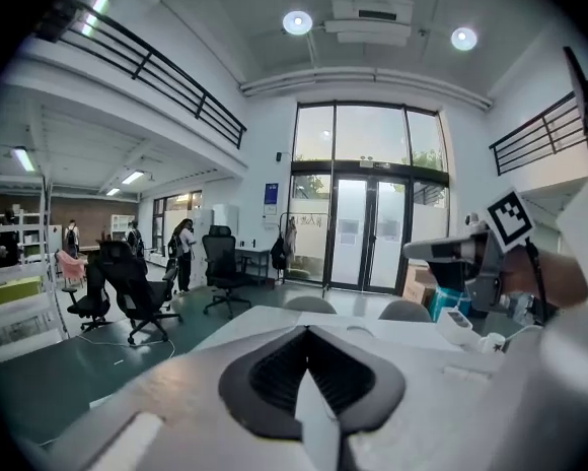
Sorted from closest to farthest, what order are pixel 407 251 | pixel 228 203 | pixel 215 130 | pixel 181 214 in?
pixel 407 251 < pixel 215 130 < pixel 228 203 < pixel 181 214

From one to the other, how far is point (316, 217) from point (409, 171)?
6.847 feet

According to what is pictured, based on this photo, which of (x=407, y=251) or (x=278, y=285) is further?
(x=278, y=285)

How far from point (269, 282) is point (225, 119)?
3.457m

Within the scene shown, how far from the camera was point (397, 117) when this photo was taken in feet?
8.232

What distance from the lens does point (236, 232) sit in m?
3.265

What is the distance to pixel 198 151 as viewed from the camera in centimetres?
203.6

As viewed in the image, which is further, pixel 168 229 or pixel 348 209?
pixel 168 229

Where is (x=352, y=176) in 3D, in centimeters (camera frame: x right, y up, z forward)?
(114.1, 119.3, 283.0)

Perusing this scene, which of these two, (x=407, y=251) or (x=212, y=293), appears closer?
(x=407, y=251)

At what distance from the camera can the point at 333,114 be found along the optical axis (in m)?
2.912

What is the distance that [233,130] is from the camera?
2.941 meters

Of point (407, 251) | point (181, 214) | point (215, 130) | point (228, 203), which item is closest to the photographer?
point (407, 251)

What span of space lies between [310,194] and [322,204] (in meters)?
0.331

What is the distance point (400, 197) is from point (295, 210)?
213.4 centimetres

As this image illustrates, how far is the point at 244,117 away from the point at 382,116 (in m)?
3.168

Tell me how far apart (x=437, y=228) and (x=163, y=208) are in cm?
759.7

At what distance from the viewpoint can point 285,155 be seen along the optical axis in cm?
296.6

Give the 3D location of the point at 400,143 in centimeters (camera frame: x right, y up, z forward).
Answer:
(216.9, 194.9, 252.0)

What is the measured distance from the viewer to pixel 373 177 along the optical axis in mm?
2712

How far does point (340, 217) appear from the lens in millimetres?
2913

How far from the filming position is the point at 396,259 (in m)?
2.597

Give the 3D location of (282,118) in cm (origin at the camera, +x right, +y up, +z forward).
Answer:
(-28.1, 261.1, 298.4)
